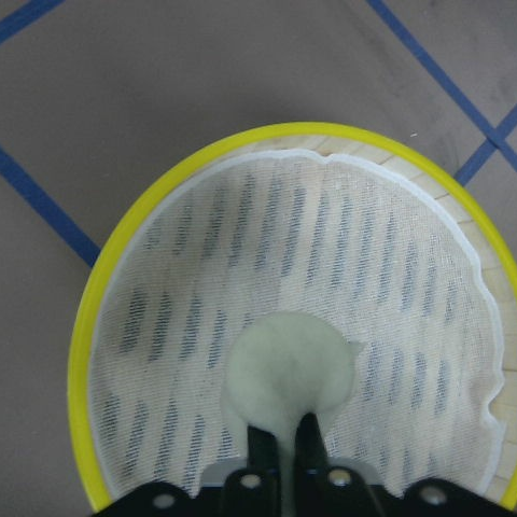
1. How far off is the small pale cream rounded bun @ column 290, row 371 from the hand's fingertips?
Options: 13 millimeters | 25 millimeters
25 millimeters
